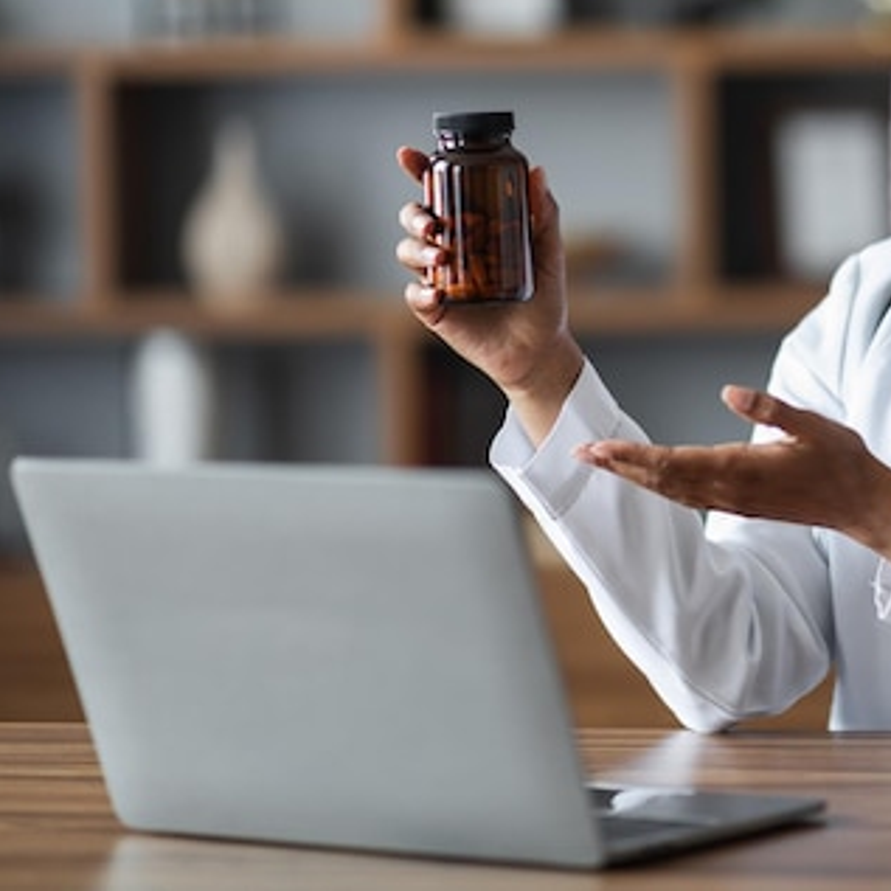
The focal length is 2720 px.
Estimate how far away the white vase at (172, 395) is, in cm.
443.0
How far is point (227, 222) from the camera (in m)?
4.453
